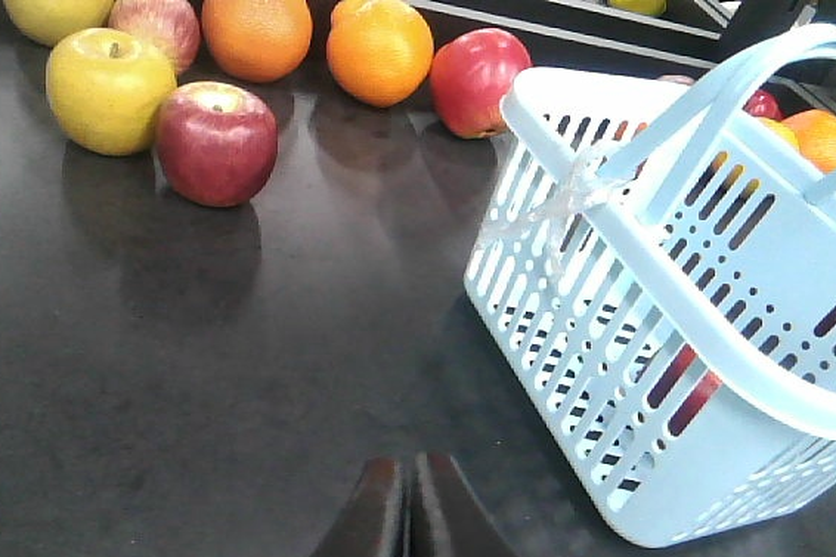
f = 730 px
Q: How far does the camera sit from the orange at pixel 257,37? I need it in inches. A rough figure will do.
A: It's roughly 24in from the lens.
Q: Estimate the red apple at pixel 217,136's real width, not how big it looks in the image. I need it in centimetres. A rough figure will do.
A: It measures about 8cm.
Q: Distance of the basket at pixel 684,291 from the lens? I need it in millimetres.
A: It's about 310mm away.
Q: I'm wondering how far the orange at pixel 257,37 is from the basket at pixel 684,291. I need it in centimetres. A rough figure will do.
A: About 44cm apart.
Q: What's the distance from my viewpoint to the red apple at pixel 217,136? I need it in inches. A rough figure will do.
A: Somewhere near 18in.
